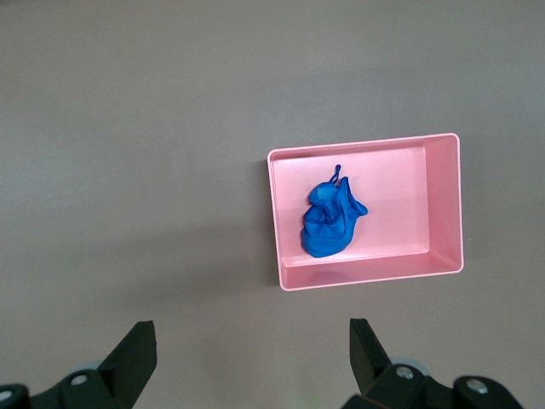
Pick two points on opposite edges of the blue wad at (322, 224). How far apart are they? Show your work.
Actual size ~ 13.6 cm
Edge pixels: (302, 245), (352, 195)
Size in pixels = sqrt((352 - 302)**2 + (245 - 195)**2) = 71 px
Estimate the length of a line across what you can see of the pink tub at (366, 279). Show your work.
Actual size ~ 33.3 cm
Edge pixels: (274, 221), (461, 202)
Size in pixels = sqrt((461 - 274)**2 + (221 - 202)**2) = 188 px
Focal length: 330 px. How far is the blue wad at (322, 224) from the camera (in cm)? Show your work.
Distance = focal length * actual size / size in pixels = 330 * 13.6 / 71 = 63.2 cm
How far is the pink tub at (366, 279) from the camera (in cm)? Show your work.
Distance = focal length * actual size / size in pixels = 330 * 33.3 / 188 = 58.5 cm
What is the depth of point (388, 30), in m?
0.605
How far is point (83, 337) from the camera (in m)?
0.668
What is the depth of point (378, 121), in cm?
62.6
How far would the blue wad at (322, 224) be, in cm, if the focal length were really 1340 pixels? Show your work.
Distance = focal length * actual size / size in pixels = 1340 * 13.6 / 71 = 256.7 cm
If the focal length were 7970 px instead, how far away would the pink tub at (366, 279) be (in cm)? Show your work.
Distance = focal length * actual size / size in pixels = 7970 * 33.3 / 188 = 1411.7 cm
